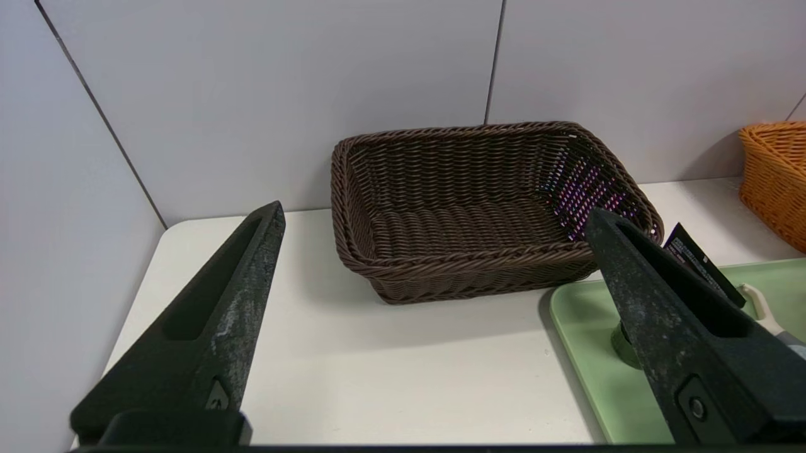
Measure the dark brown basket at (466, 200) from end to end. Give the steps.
Actual size ≈ 29.5 cm
Edges: (334, 223), (644, 195)
Size in pixels = sqrt((644 - 334)^2 + (223 - 195)^2) = 311 px
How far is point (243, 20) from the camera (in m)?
0.365
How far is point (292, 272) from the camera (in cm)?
45.4
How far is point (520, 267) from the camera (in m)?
0.340
